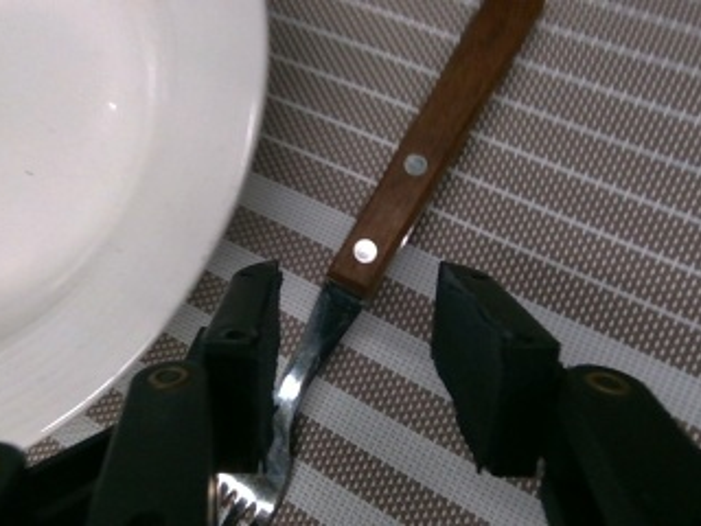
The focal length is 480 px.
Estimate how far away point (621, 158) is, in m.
0.132
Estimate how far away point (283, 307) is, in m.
0.143
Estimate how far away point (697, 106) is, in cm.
13.0
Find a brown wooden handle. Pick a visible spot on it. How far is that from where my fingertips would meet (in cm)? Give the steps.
Where the fingertips would meet: at (348, 290), depth ≈ 11.2 cm
Brown wooden handle: at (496, 31), depth ≈ 13.4 cm
Ahead = object depth - fingertip depth = 13.4 - 11.2 = 2.2 cm
Right of the fingertips ≈ 4.4 cm
Down from the fingertips ≈ -7.2 cm
Total distance = sqrt(ahead^2 + right^2 + down^2) = sqrt(2.2^2 + 4.4^2 + (-7.2)^2) = 8.7 cm
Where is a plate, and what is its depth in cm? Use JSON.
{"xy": [53, 117], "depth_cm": 16.0}
